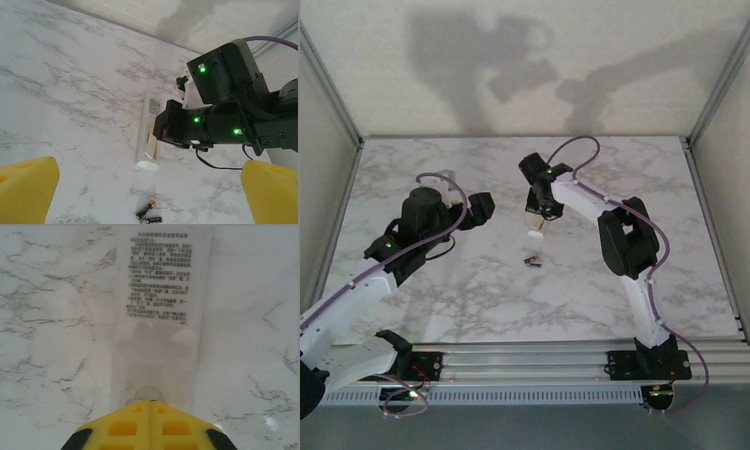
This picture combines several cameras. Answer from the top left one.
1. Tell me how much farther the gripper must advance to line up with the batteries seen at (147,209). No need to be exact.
Approx. 5 inches
